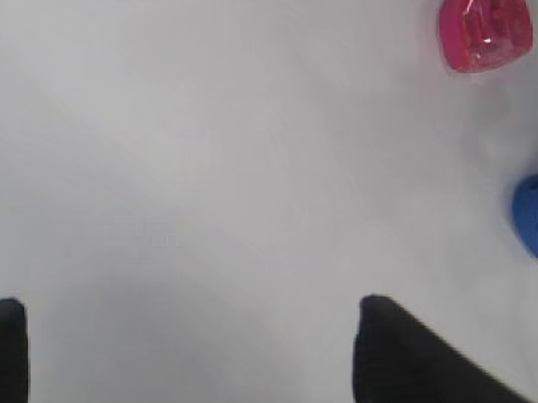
**How far up or down in the gripper frame must the TCP shift to be aligned with the pink sharpener at column 486, row 21? Tell me briefly.**
Moving 1.2 inches up aligns it.

**If we only count the gripper's forward direction, how far is the pink sharpener at column 486, row 21 from the fingertips? Tell me briefly.**
Roughly 8.0 inches ahead of the tips.

**Is the pink sharpener at column 486, row 21 leftward or rightward of the gripper? Tell me briefly.**
Right for the pink sharpener at column 486, row 21.

